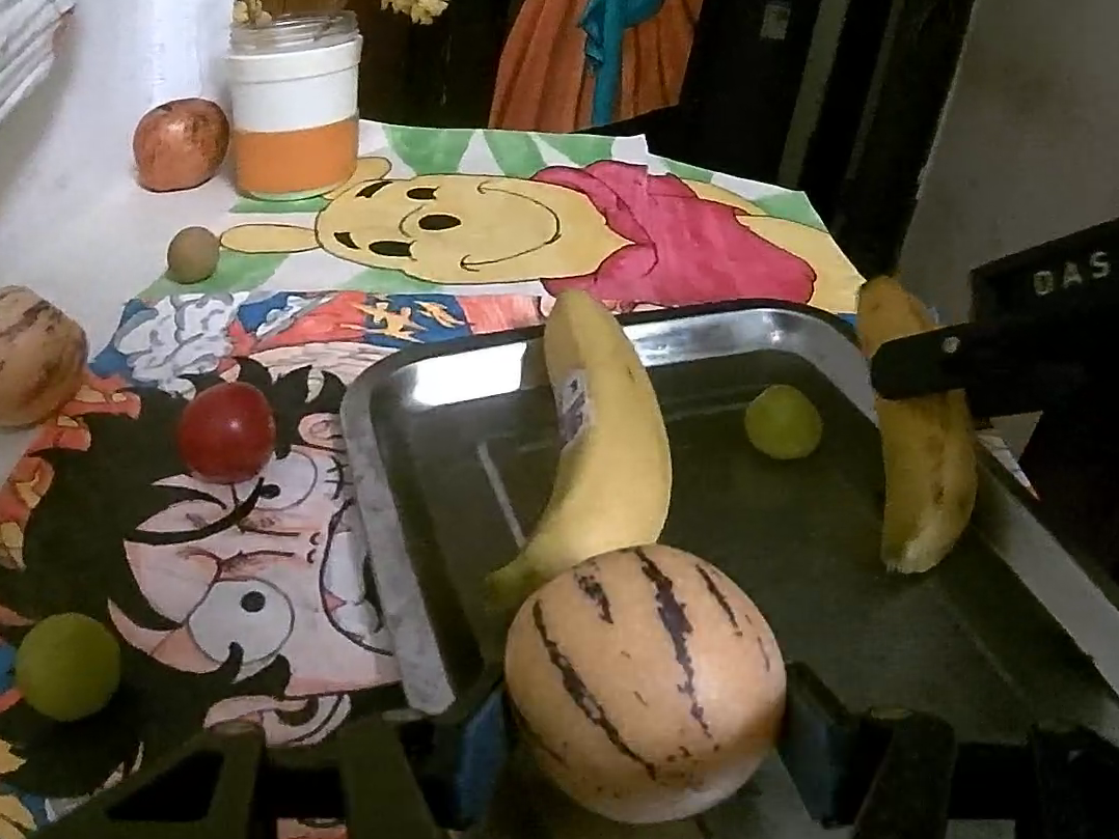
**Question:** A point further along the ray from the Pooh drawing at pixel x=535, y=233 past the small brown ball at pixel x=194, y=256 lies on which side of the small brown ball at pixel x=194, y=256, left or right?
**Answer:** left

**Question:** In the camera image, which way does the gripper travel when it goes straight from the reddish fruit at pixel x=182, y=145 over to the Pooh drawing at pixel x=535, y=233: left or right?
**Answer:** right

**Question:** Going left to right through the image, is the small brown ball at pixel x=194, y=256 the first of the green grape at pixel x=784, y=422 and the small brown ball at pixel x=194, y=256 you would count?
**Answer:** yes

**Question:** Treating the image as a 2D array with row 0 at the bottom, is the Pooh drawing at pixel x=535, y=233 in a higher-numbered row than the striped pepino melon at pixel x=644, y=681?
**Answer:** yes

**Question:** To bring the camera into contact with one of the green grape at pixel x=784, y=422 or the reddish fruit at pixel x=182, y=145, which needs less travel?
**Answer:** the green grape

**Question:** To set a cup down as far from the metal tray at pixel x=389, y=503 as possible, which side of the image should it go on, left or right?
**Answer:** right

